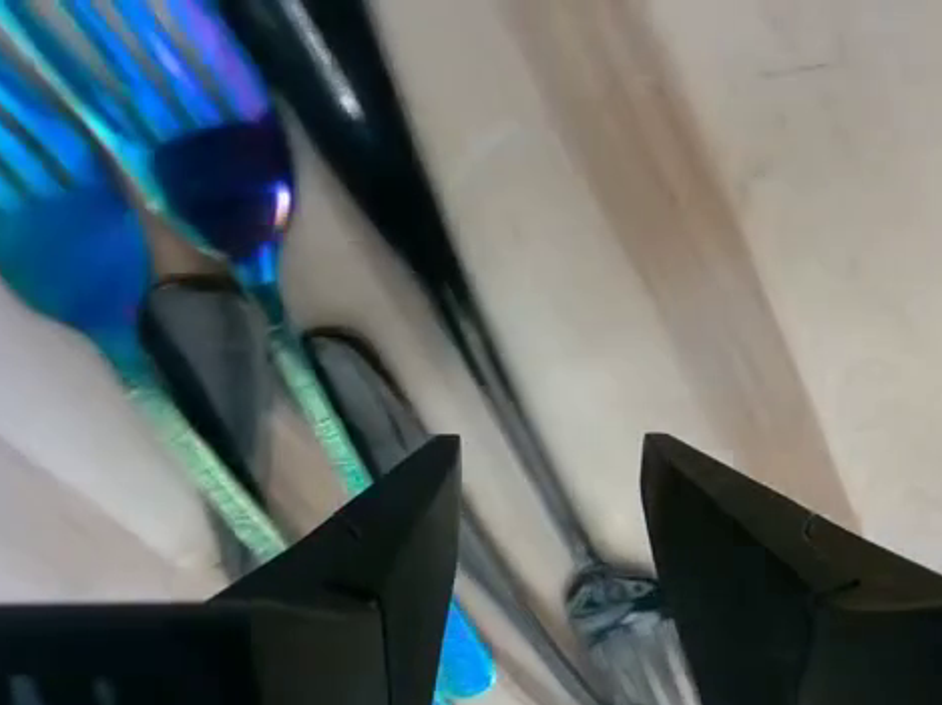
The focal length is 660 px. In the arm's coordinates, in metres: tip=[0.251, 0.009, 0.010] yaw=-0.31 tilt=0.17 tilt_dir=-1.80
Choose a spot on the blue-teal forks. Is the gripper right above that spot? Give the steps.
Blue-teal forks: pixel (105, 240)
Where the gripper would land: (559, 397)
Gap right in the image ≈ -0.074 m
Gap up in the image ≈ 0.036 m
Image right, in the arm's axes = (cos(yaw), sin(yaw)) = (cos(-0.31), sin(-0.31)) = (0.952, -0.305)
Image up, in the arm's axes = (-sin(yaw), cos(yaw)) = (0.305, 0.952)
Move = gap right × image right + gap up × image up = -0.074 × (0.952, -0.305) + 0.036 × (0.305, 0.952) = (-0.059, 0.057) m
Target = tip + move = (0.251, 0.009) + (-0.059, 0.057) = (0.192, 0.066) m
Length of the move = √((-0.059)² + 0.057²) = 0.082 m
Lined up (within 0.02 m)? 0.082 ≥ 0.02, so no
